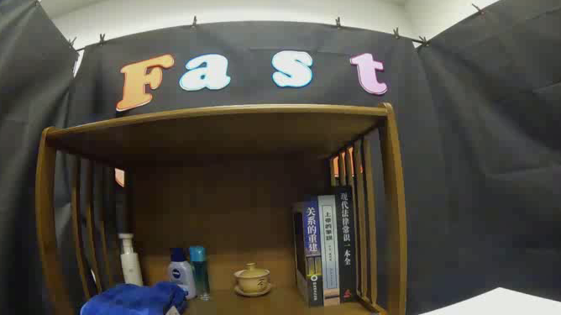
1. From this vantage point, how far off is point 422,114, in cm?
It's 135.4cm away.
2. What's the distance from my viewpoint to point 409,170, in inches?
It's about 48.1in away.
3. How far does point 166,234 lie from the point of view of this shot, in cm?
Estimated at 68.5cm.
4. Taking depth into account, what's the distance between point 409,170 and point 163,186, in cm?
Best guess: 107.1cm.
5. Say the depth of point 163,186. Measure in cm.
That's 71.8cm.
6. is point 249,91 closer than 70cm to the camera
no
